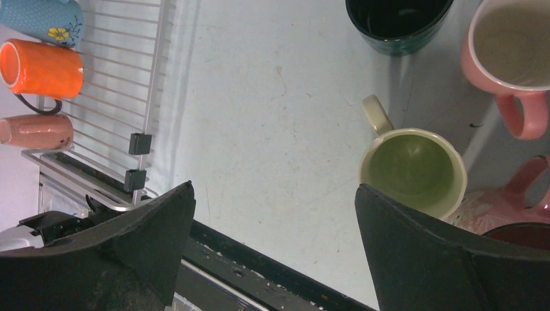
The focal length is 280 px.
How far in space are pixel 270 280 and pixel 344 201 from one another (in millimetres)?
174

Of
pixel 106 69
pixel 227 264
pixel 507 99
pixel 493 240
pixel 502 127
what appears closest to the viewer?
pixel 493 240

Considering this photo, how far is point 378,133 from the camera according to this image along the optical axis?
26.1 cm

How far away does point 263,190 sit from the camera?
411 mm

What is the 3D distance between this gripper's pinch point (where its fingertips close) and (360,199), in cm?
4.4

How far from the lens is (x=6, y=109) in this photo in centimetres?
58.7

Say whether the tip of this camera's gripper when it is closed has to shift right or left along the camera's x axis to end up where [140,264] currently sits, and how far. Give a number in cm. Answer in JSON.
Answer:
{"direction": "left", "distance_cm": 4.2}

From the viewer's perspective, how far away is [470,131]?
29.2cm

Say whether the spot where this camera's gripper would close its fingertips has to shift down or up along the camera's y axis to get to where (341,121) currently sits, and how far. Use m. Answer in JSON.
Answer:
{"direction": "up", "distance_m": 0.060}

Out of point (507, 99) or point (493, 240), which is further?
point (507, 99)

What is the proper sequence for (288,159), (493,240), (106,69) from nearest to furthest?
(493,240), (288,159), (106,69)

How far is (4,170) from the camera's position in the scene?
0.62 metres

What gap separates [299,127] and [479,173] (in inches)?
8.27

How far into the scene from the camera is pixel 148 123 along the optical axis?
40.5cm

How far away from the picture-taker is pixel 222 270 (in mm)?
459

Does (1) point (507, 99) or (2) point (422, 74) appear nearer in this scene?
(1) point (507, 99)

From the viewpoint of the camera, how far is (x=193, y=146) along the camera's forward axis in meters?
0.46

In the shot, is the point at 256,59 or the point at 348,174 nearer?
the point at 348,174

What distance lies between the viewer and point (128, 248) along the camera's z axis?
81 mm

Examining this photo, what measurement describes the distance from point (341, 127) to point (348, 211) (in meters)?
0.11

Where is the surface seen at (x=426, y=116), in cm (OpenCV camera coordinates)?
(16.5, -4.4, 30.8)

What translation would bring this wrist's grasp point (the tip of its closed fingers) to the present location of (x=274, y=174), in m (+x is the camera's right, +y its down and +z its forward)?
(-0.002, 0.010, 0.250)

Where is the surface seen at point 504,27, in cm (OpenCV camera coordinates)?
(21.6, -12.2, 26.3)

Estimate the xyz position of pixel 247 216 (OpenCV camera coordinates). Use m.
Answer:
(-0.046, 0.093, 0.427)

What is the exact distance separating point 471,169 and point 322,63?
0.21 metres

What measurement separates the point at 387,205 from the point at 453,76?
257 mm

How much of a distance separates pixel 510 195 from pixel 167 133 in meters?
0.47
